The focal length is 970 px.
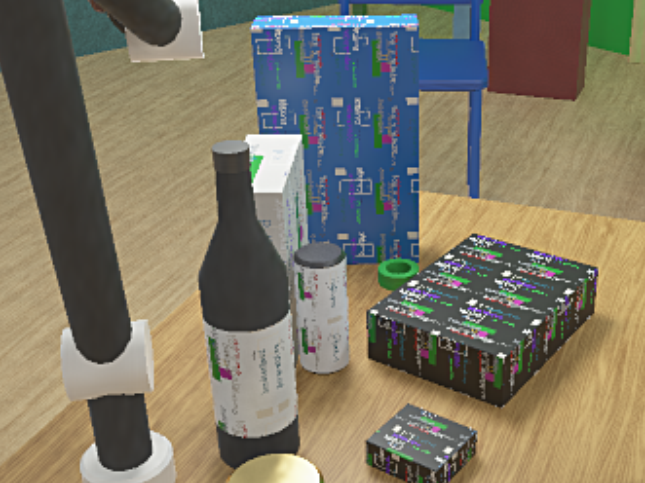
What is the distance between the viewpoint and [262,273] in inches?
31.80

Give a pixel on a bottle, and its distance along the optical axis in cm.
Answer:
[246, 322], 81.5 cm

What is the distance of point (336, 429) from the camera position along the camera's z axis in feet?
3.070

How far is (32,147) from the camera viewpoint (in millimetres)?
661

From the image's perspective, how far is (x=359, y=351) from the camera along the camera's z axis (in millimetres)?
1057

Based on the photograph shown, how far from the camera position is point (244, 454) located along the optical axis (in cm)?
87.9

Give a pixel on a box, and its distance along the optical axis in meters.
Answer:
[421, 448], 0.858 meters

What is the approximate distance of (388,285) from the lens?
117.2 cm

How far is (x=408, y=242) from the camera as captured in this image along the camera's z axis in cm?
122.1
